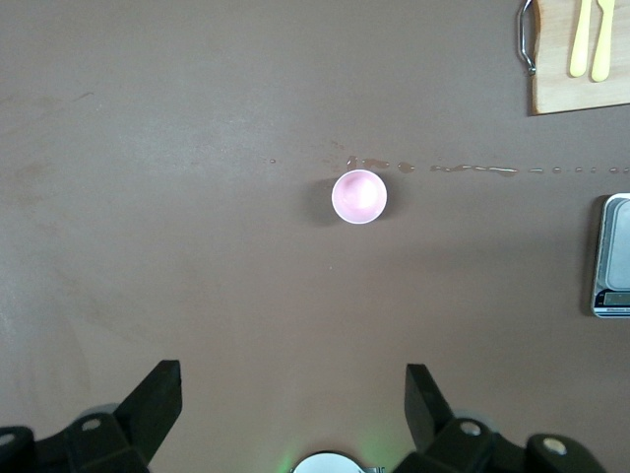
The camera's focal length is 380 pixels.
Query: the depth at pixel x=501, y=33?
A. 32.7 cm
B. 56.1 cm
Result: B
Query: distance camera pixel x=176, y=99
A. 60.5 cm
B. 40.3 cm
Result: A
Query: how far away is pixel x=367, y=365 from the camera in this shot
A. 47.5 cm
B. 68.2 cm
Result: B
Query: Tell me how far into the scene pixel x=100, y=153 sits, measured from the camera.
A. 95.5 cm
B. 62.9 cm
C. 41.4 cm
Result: B
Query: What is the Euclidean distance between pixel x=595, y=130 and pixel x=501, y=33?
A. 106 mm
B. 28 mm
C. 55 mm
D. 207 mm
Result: D
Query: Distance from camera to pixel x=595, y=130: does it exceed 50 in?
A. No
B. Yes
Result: A
